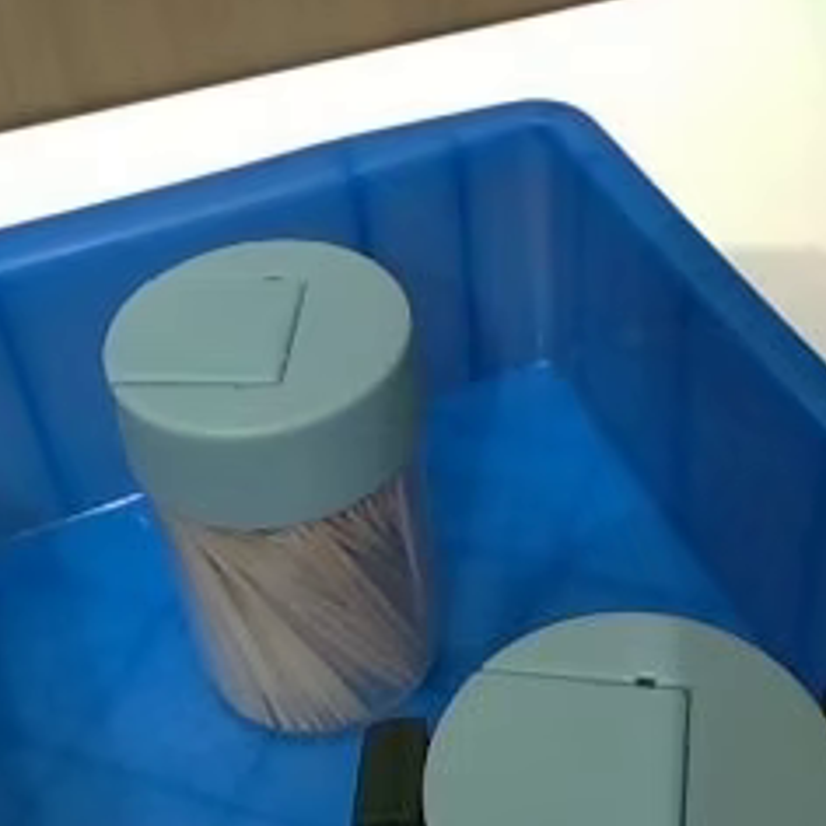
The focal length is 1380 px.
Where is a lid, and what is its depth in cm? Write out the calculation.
Position in the image: (260, 358)
Opposite edges: (121, 413), (409, 355)
Size in pixels = sqrt((409 - 121)^2 + (413 - 355)^2) = 294 px
Physical size ≈ 4.3 cm
Distance = focal length * physical size / size in pixels = 1380 * 4.3 / 294 = 20.2 cm
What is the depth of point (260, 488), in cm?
20.5
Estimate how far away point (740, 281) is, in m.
0.250
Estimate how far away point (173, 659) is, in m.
0.266
